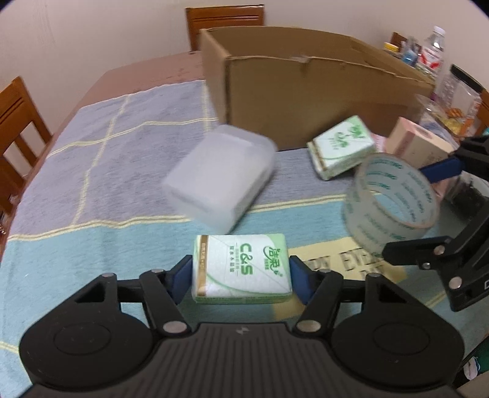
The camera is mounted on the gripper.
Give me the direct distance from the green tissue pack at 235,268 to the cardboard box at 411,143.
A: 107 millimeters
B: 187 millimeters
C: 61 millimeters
B
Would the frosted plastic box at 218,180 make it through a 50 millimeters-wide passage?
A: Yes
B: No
B
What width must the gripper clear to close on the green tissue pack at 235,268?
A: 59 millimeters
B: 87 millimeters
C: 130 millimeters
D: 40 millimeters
A
